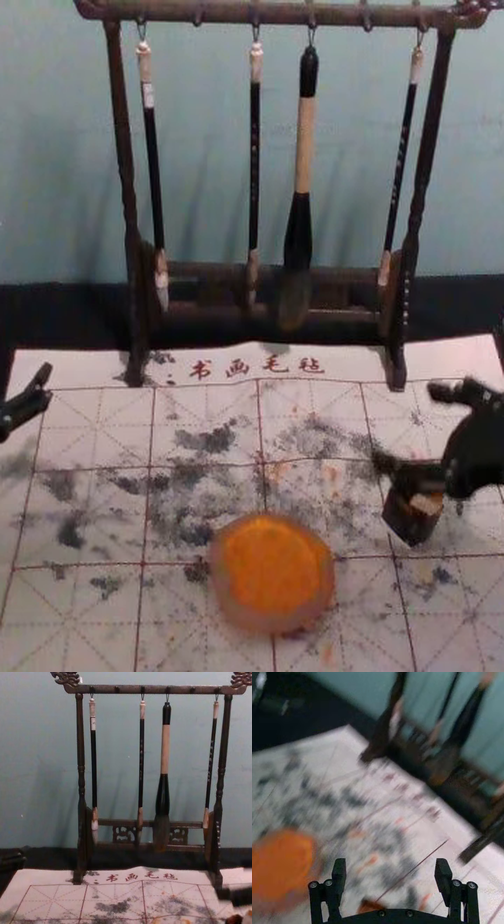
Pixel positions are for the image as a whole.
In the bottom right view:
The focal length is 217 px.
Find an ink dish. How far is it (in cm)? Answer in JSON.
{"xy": [275, 871], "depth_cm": 24.2}
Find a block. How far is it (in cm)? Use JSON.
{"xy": [369, 905], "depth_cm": 20.6}
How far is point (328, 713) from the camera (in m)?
0.551
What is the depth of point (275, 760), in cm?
39.3
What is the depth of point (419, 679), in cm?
44.5
